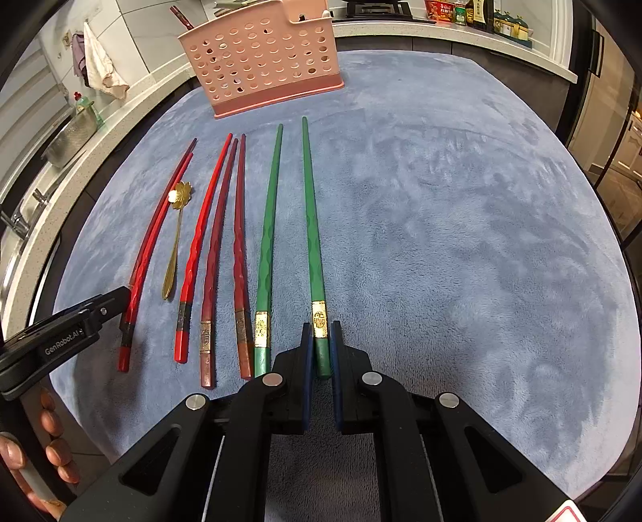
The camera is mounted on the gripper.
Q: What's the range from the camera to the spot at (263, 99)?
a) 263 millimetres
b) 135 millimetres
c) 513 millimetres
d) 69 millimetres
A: a
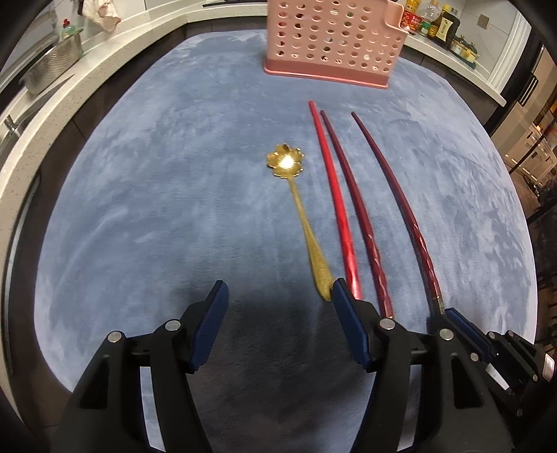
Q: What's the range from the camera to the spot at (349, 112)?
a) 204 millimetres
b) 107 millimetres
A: a
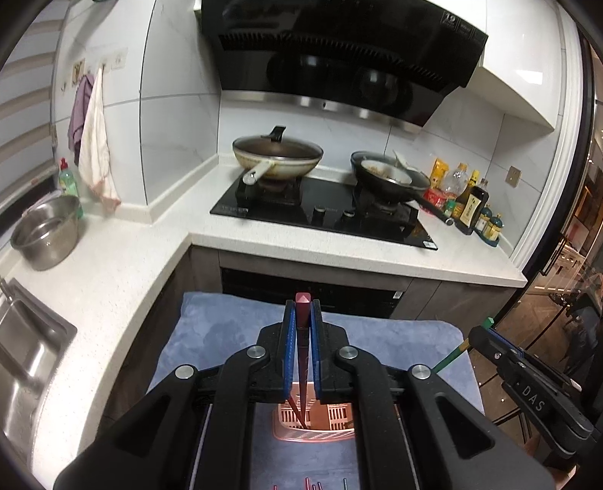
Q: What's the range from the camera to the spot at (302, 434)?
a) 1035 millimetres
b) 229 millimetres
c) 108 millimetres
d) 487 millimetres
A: b
